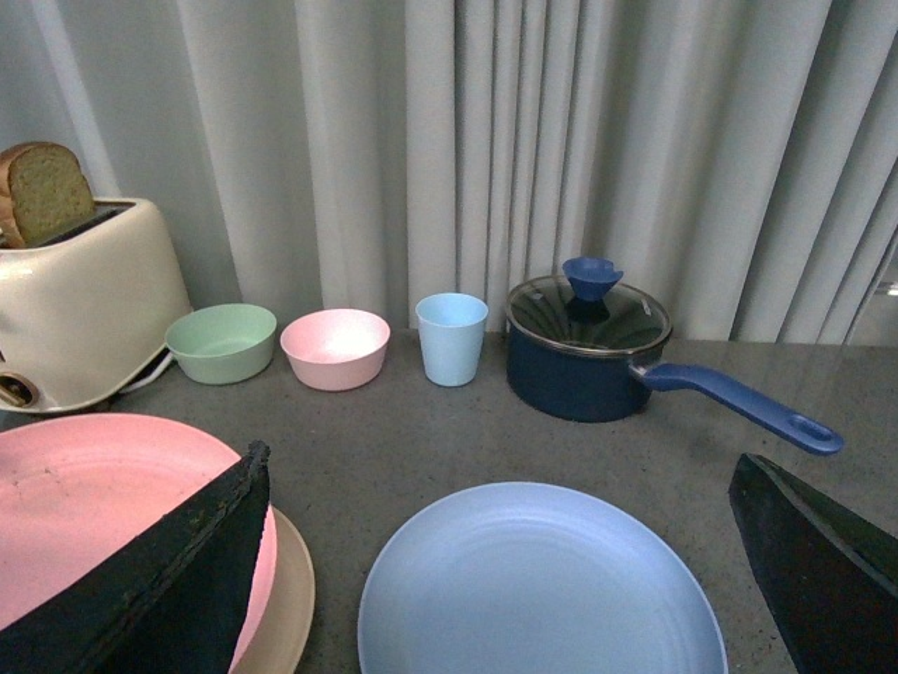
Give the two-axis move, ignoring depth, that centers the gripper on the light blue plate near 510,576.
The move is 1.3 inches right and 10.5 inches down.
What is the current distance between the fingertips and the pink plate near 89,480?
16.7 inches, roughly.
What's the left-right separation from the fingertips to the pot handle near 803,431?
That's 9.9 inches right.
how far ahead of the gripper tips is the light blue plate near 510,576 along its axis
Approximately 7.1 inches.
What forward advance puts the fingertips level with the pot handle?
About 9.6 inches along the axis.
